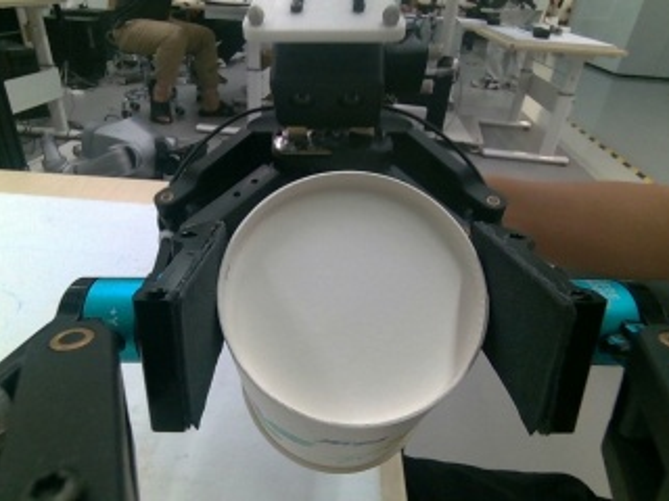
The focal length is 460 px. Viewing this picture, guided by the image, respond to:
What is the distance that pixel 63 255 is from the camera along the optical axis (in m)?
0.45

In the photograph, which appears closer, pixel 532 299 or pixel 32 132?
pixel 532 299

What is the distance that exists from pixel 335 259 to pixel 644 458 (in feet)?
0.18

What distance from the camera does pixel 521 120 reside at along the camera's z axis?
3437 millimetres

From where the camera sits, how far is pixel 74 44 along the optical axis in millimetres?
2917

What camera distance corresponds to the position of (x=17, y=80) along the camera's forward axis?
199.3 cm

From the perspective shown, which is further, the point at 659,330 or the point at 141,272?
the point at 141,272

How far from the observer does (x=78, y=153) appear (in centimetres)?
199.3

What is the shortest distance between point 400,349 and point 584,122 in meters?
4.06

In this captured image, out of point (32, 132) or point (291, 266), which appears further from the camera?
point (32, 132)

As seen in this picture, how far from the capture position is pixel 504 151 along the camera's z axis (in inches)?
113.37

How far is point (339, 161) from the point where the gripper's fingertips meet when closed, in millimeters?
85

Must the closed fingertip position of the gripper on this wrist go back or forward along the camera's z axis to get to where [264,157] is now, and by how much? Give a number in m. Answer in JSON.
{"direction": "forward", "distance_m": 0.081}

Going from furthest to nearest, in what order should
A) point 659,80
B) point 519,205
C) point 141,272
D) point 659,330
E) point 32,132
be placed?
point 659,80
point 32,132
point 141,272
point 519,205
point 659,330

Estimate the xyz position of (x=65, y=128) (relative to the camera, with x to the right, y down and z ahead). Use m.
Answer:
(-1.465, -0.667, 2.377)

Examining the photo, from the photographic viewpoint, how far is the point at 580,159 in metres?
2.89

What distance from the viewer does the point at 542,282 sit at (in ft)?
0.24

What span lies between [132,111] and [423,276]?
122.25 inches

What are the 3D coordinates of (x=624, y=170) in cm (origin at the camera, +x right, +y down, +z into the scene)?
(170.2, -47.5, 276.3)

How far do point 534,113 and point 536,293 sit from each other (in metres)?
3.75

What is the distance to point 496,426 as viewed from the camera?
1.19m

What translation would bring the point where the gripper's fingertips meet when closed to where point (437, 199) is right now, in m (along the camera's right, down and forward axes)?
(0.038, -0.028, 0.071)

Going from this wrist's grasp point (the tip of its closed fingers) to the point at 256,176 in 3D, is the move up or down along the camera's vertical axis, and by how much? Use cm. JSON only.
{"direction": "up", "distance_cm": 3.7}

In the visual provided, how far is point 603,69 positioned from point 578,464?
520.8 cm

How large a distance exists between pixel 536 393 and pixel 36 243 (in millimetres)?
529

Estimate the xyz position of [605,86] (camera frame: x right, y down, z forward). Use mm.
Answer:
(2663, -1620, 4611)

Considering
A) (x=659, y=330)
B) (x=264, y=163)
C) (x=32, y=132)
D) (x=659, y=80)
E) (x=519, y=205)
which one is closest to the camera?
(x=659, y=330)
